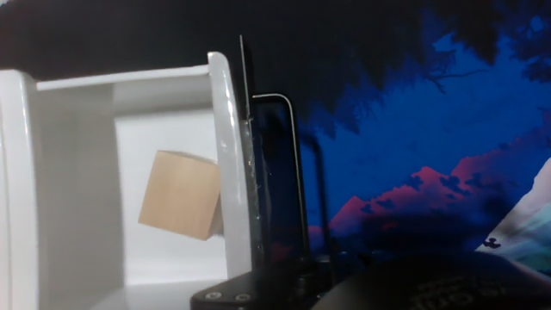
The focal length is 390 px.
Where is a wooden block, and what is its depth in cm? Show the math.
Pixel: (180, 197)
Edges: (177, 233), (197, 156)
Apparent size = √((197 − 177)² + (233 − 156)²) = 80 px
True size ≈ 5.2 cm
Depth = focal length × true size / apparent size = 390 × 5.2 / 80 = 25.4 cm
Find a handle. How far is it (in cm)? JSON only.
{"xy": [299, 176], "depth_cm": 24.8}
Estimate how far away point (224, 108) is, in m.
0.219
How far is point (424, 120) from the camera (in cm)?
39.2
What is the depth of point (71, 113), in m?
0.297
